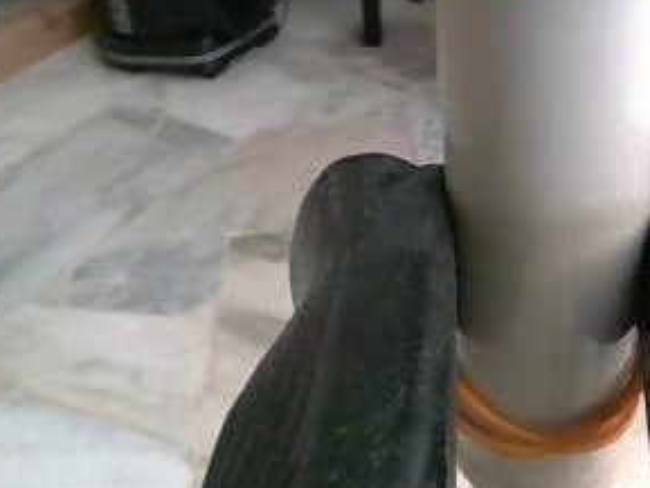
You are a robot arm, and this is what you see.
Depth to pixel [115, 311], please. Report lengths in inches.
50.8 in
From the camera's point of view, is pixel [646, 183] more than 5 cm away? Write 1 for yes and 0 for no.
1
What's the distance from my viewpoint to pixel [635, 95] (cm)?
7.7 cm
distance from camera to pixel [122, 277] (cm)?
134.6 cm
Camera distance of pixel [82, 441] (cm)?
112.2 cm
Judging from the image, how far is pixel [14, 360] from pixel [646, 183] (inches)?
48.6 in
